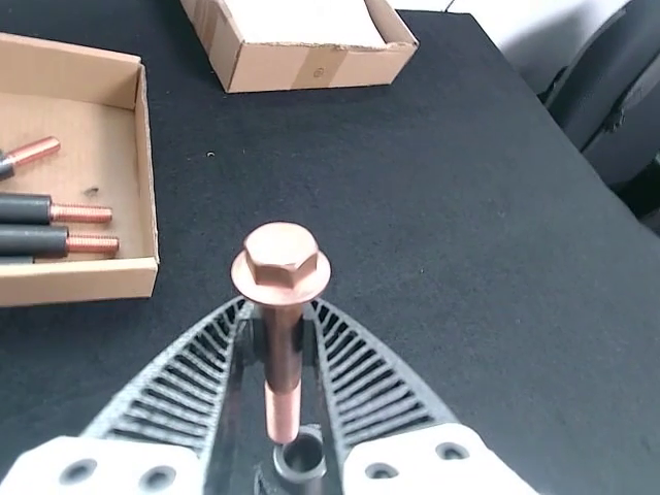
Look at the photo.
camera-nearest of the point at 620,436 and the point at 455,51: The point at 620,436
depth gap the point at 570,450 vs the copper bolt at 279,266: 209 mm
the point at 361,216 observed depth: 354 mm
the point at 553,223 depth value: 433 mm
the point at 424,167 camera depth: 410 mm
